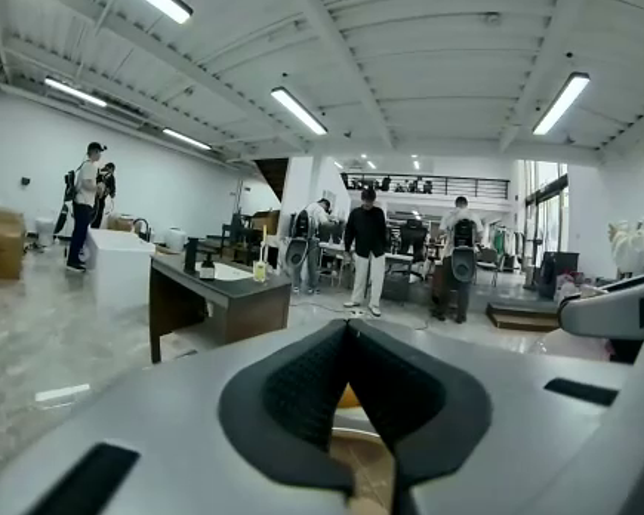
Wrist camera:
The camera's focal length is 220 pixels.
Depth reading at the surface at x=277, y=256?
About 14.1 feet

Looking at this photo, would you say the surface at x=156, y=148 is nearer to the camera than the surface at x=468, y=225?
Nope

in the picture how much farther away the surface at x=162, y=182 is than the surface at x=406, y=258
About 2.9 feet

Estimate the distance between the camera and the surface at x=282, y=162.
About 16.8 feet

does the surface at x=154, y=120 sit further than 24 feet away from the lens
Nope

